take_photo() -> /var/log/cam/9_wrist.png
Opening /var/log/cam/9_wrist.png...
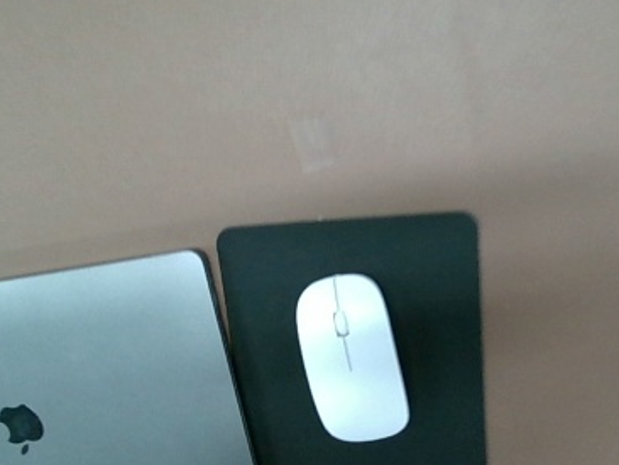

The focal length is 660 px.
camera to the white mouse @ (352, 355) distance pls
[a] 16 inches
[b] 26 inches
[a] 16 inches
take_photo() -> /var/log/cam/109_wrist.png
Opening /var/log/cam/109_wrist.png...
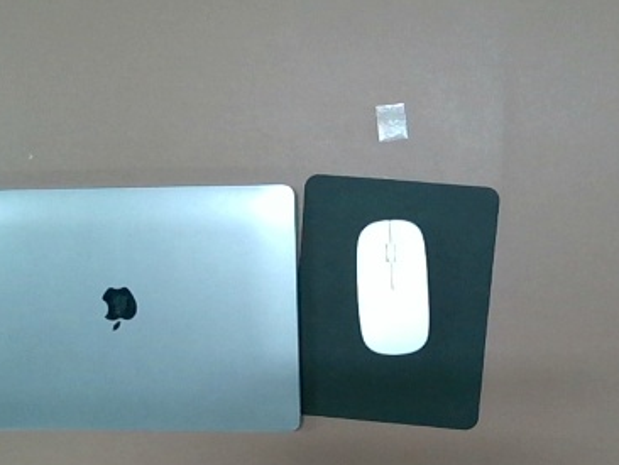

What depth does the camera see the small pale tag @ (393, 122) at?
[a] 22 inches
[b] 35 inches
[a] 22 inches
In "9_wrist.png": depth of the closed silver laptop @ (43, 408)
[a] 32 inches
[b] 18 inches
[b] 18 inches
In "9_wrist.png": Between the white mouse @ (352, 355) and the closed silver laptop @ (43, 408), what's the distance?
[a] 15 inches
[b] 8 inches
[b] 8 inches
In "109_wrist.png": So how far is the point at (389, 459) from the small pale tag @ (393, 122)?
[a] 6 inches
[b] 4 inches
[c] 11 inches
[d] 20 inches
[c] 11 inches
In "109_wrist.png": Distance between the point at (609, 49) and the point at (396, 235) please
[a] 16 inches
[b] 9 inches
[b] 9 inches
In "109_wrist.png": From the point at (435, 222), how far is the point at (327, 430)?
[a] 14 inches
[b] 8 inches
[b] 8 inches
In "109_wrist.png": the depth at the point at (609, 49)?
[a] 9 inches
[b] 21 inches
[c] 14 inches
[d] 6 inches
[b] 21 inches
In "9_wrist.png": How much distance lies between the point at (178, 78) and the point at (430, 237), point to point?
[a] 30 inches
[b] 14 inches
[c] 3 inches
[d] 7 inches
[d] 7 inches
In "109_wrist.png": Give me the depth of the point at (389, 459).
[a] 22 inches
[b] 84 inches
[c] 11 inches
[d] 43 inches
[a] 22 inches
